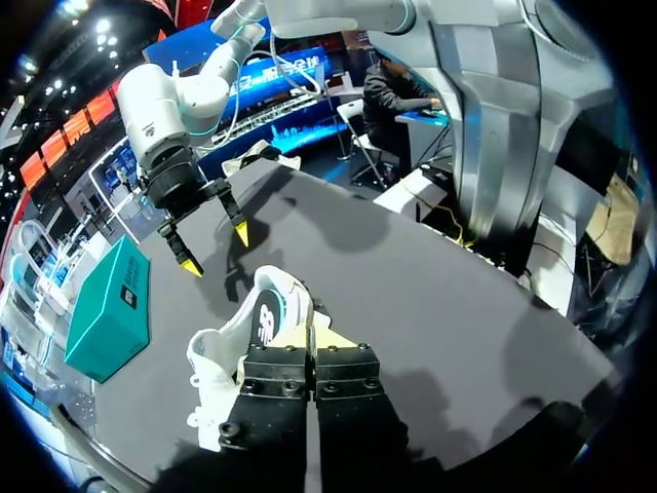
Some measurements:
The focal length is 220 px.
camera to the point at 250,105 distance pls
=> Around 74.9 inches
how far between the point at 250,105 and the point at 186,297
=> Around 88.5 inches
is the point at 181,120 further away than 7 inches from cam
=> Yes
depth check: the point at 358,316 beyond the point at 210,227?
=> No
Need the farther of the point at 335,155 and the point at 430,234 from the camera.
=> The point at 335,155
how far is the point at 358,316 from the point at 430,234 in real life
=> Around 7.9 inches
Compute the depth of the point at 186,297 in camera coordinates.
=> Around 16.5 inches
